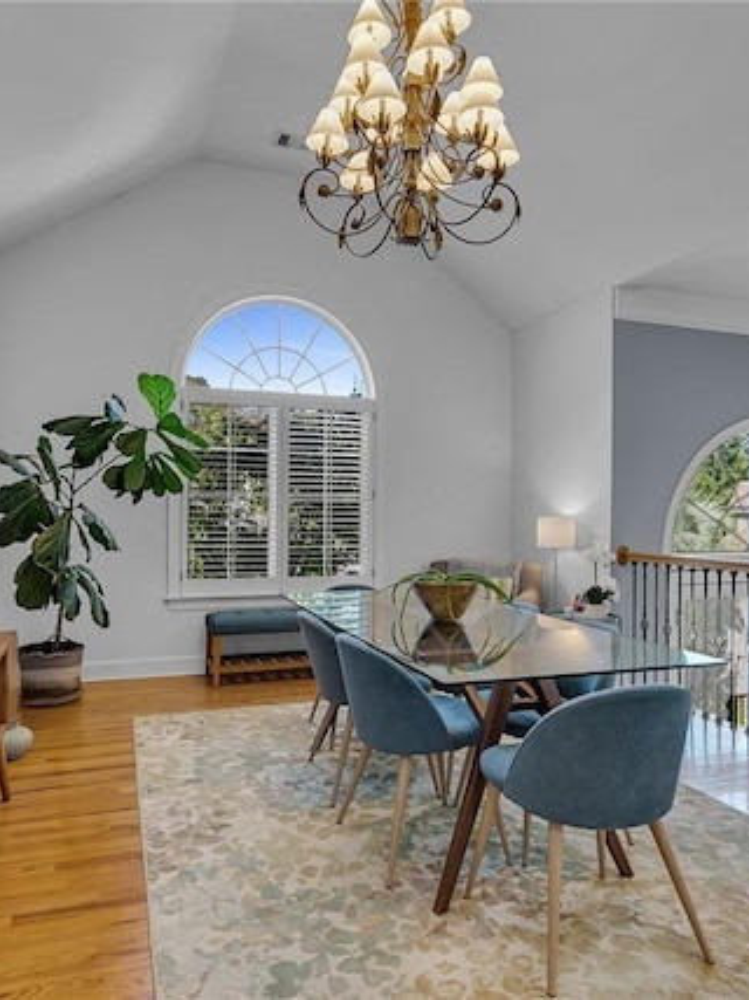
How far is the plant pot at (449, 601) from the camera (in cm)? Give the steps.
Edge pixels: (413, 588), (477, 588)
True size ≈ 24.5 cm
Size in the image = 477 - 413 = 64 px
Focal length ≈ 730 px
Distance from the camera = focal length × true size / size in the image = 730 × 24.5 / 64 = 279.5 cm
